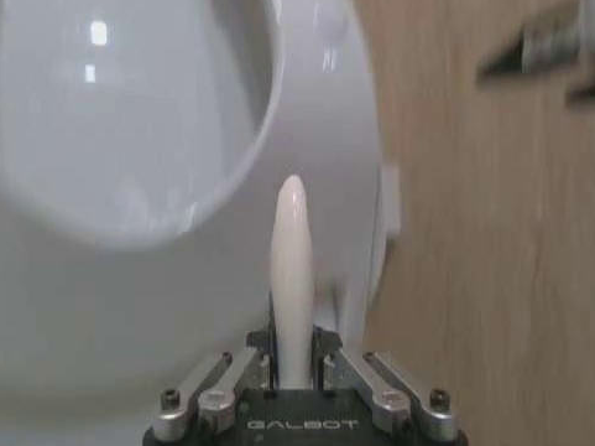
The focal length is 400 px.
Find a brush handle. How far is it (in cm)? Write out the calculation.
Location: (291, 274)
Opposite edges: (270, 283), (313, 281)
Apparent size = √((313 - 270)² + (283 - 281)²) = 43 px
True size ≈ 1.9 cm
Depth = focal length · true size / apparent size = 400 · 1.9 / 43 = 17.7 cm
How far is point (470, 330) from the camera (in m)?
0.610
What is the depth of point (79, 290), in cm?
20.8
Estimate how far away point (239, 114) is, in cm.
31.5
